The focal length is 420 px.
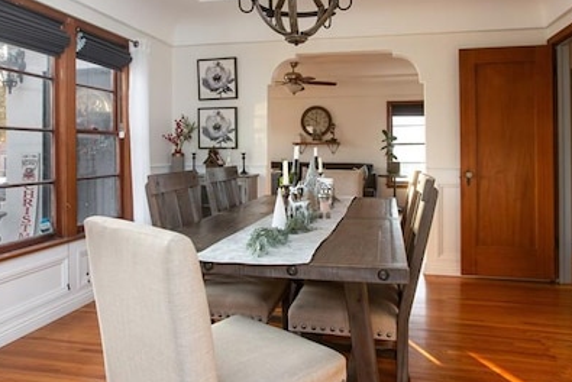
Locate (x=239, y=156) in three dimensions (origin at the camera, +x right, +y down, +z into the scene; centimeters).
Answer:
(-47, -36, 439)

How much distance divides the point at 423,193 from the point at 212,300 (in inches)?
43.4

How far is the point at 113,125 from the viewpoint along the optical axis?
3.72m

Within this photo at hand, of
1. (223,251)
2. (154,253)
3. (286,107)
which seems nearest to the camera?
(154,253)

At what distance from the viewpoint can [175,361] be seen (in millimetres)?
1128

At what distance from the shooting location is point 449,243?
3.97m

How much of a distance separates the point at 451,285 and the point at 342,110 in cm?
459

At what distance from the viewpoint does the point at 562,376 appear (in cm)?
219

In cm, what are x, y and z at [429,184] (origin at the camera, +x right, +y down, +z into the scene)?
(63, -3, 182)

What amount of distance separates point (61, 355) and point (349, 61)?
17.1 ft

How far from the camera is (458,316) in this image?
118 inches

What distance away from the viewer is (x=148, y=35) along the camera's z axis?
3.94 m

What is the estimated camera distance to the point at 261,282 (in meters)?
2.20

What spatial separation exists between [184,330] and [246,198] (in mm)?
3134

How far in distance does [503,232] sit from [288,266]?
2897 millimetres

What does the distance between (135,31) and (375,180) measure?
4.92 meters

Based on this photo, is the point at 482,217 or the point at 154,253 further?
the point at 482,217

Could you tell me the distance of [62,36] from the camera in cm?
295

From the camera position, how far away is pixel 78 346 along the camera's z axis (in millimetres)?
2695

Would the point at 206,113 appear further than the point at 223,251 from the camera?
Yes

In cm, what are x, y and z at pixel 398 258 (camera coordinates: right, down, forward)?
(43, 25, 160)

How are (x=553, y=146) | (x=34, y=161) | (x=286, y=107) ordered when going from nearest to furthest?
(x=34, y=161), (x=553, y=146), (x=286, y=107)
